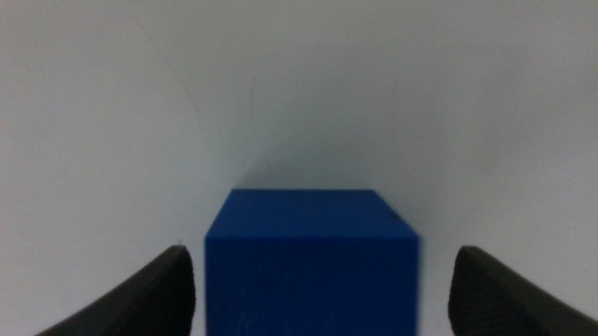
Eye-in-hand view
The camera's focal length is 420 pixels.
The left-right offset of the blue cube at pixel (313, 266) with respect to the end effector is 0.3 cm to the left.
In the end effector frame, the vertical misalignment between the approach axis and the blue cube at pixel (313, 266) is 1.7 cm up.
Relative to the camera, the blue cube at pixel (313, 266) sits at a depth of 9.5 cm.
